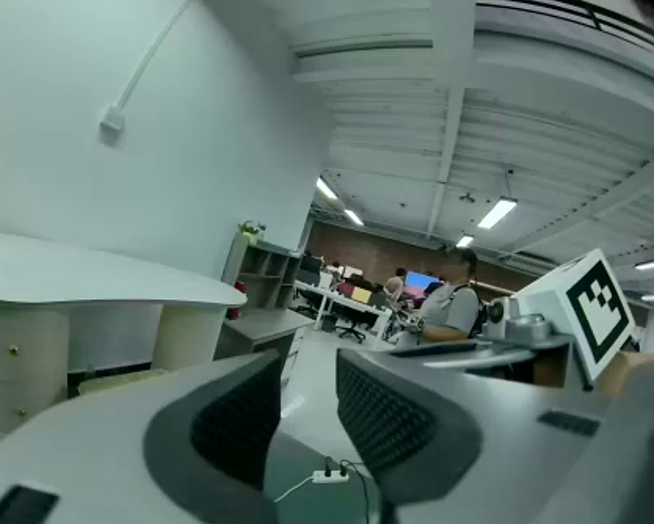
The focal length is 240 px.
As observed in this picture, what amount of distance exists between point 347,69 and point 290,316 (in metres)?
2.161

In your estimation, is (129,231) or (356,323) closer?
(129,231)

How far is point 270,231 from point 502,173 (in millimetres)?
2715

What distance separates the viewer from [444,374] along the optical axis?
0.284ft

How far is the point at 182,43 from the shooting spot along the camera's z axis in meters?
0.774

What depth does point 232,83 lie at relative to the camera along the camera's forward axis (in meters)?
1.150

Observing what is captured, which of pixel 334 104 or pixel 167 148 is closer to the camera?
pixel 167 148

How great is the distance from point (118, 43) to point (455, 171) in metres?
3.356

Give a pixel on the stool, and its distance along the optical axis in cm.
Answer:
(107,380), 57.5 cm

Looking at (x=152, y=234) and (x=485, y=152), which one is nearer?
(x=152, y=234)

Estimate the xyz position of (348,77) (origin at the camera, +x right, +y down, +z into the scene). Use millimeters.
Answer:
(196, -1403, 1496)

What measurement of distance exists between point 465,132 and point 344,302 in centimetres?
291.7

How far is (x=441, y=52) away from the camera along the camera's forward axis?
101.1 cm

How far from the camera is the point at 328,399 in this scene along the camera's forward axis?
2105mm

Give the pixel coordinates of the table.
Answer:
[69, 269]

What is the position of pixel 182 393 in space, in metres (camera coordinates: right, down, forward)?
(-0.049, 0.047, 0.070)

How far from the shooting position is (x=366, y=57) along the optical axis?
1.393m

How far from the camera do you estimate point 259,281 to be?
194.6 cm

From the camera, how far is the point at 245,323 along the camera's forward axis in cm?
166.4
